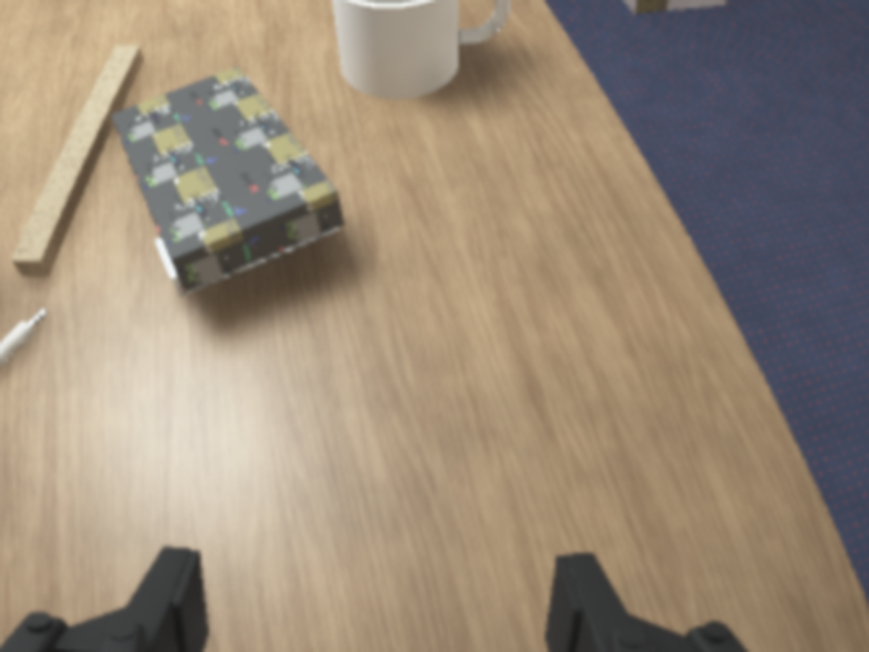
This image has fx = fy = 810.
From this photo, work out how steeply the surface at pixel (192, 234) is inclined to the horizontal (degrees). 7°
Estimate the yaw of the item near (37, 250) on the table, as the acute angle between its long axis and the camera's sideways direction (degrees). 88°
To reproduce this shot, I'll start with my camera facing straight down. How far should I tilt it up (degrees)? 35°
